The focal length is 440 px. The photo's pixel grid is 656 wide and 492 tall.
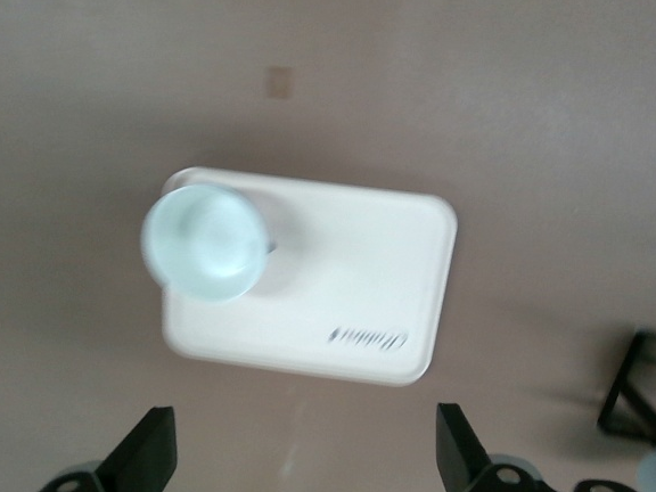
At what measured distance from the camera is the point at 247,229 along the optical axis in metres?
0.461

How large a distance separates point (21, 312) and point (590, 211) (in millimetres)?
659

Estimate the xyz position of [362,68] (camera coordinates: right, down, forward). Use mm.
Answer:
(34, -172, 427)

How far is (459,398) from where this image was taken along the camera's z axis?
0.521 metres

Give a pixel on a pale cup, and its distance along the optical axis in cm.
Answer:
(205, 242), 47.2 cm

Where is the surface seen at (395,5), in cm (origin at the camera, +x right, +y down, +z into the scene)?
(6.3, -22.5, 40.9)

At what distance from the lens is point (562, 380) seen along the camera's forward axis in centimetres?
50.4

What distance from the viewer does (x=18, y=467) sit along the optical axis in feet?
1.990

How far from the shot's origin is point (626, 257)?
1.499 feet

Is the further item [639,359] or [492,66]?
[639,359]

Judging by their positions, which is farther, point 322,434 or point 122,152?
point 322,434

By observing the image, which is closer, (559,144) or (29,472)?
(559,144)

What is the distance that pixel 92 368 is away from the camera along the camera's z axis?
1.808 feet

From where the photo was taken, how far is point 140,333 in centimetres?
53.1

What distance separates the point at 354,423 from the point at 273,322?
0.538 feet

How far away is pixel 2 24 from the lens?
17.48 inches

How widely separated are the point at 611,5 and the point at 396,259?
0.308 metres

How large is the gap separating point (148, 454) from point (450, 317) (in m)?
0.411
